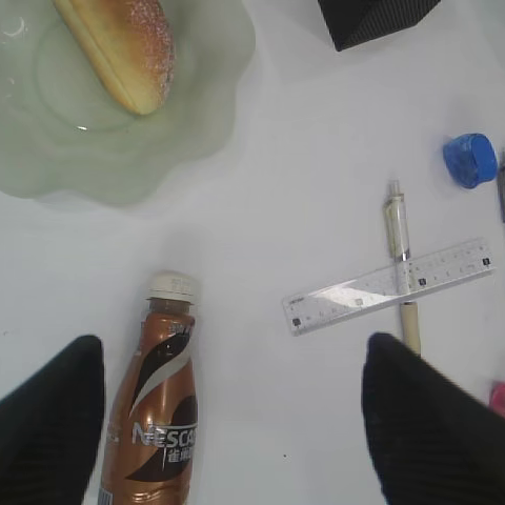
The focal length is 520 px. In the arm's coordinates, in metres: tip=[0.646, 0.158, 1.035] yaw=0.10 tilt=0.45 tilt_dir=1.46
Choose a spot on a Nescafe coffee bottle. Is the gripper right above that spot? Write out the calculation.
Nescafe coffee bottle: pixel (150, 441)
Going straight down, the gripper lands at: (194, 304)
Error right in the picture ≈ -0.027 m
Error up in the picture ≈ -0.082 m
Picture right, in the arm's axes = (cos(yaw), sin(yaw)) = (cos(0.10), sin(0.10)) = (0.995, 0.100)
Picture up, in the arm's axes = (-sin(yaw), cos(yaw)) = (-0.100, 0.995)
Move = error right × picture right + error up × picture up = -0.027 × (0.995, 0.100) + (-0.082) × (-0.100, 0.995) = (-0.019, -0.084) m
Goal = tip + move = (0.646, 0.158) + (-0.019, -0.084) = (0.627, 0.074) m
Length of the move = √((-0.019)² + (-0.084)²) = 0.086 m
Lined up (within 0.02 m)? 0.086 ≥ 0.02, so no
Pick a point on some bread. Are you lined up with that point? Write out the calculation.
Bread: pixel (124, 36)
Going straight down, the gripper lands at: (194, 304)
Error right in the picture ≈ -0.049 m
Error up in the picture ≈ 0.174 m
Picture right, in the arm's axes = (cos(yaw), sin(yaw)) = (cos(0.10), sin(0.10)) = (0.995, 0.100)
Picture up, in the arm's axes = (-sin(yaw), cos(yaw)) = (-0.100, 0.995)
Move = error right × picture right + error up × picture up = -0.049 × (0.995, 0.100) + 0.174 × (-0.100, 0.995) = (-0.066, 0.168) m
Goal = tip + move = (0.646, 0.158) + (-0.066, 0.168) = (0.580, 0.326) m
Length of the move = √((-0.066)² + 0.168²) = 0.180 m
Lined up (within 0.02 m)? 0.180 ≥ 0.02, so no
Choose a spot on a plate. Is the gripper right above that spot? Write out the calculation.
Plate: pixel (5, 81)
Going straight down, the gripper lands at: (194, 304)
Error right in the picture ≈ -0.136 m
Error up in the picture ≈ 0.157 m
Picture right, in the arm's axes = (cos(yaw), sin(yaw)) = (cos(0.10), sin(0.10)) = (0.995, 0.100)
Picture up, in the arm's axes = (-sin(yaw), cos(yaw)) = (-0.100, 0.995)
Move = error right × picture right + error up × picture up = -0.136 × (0.995, 0.100) + 0.157 × (-0.100, 0.995) = (-0.151, 0.143) m
Goal = tip + move = (0.646, 0.158) + (-0.151, 0.143) = (0.495, 0.301) m
Length of the move = √((-0.151)² + 0.143²) = 0.208 m
Lined up (within 0.02 m)? 0.208 ≥ 0.02, so no
